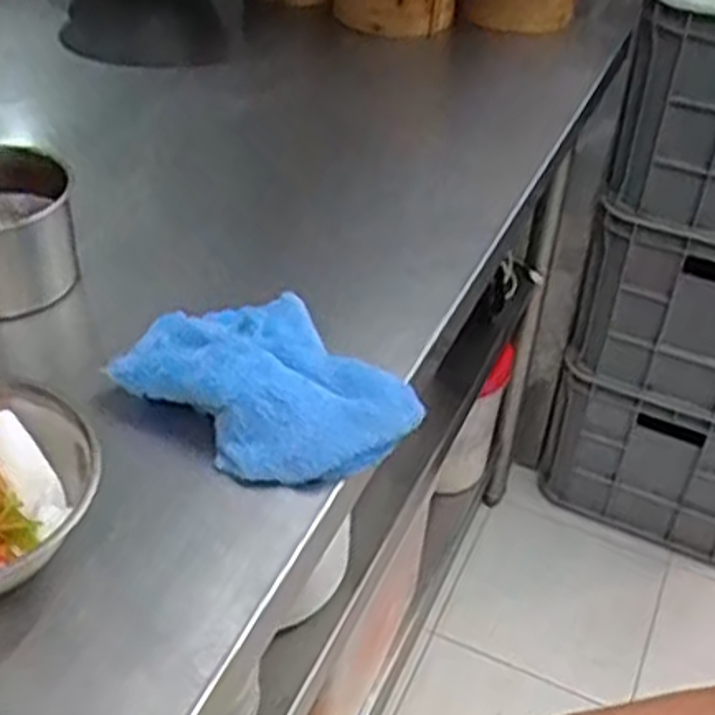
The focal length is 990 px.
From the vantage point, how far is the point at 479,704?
150.8cm

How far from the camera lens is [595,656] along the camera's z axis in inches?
64.16

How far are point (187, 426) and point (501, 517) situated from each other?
1.142m

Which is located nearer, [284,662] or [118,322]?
[284,662]

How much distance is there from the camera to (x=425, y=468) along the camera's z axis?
1.212m

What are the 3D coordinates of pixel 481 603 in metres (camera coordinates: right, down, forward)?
(0.206, 0.410, 1.677)

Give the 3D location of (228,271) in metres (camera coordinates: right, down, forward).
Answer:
(-0.161, -0.107, 1.228)

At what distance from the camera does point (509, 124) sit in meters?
1.083

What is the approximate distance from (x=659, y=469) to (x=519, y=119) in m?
0.735

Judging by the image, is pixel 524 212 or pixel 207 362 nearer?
pixel 207 362

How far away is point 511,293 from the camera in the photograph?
4.252 ft

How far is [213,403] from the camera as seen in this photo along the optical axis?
2.053 ft

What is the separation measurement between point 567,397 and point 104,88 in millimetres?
857

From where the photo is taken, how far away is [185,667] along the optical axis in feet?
1.737

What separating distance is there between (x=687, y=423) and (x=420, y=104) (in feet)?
2.289

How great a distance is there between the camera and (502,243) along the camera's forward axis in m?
1.247

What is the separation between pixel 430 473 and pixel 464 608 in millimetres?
503

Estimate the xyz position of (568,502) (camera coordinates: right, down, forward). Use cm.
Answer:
(36.4, 25.0, 172.7)

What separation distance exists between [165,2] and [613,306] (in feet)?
2.377

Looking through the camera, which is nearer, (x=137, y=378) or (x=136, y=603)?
(x=136, y=603)

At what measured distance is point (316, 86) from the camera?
111.2cm

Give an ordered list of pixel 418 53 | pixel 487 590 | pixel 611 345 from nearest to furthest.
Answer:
pixel 418 53 < pixel 611 345 < pixel 487 590

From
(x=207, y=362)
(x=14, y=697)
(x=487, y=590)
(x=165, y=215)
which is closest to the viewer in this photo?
(x=14, y=697)
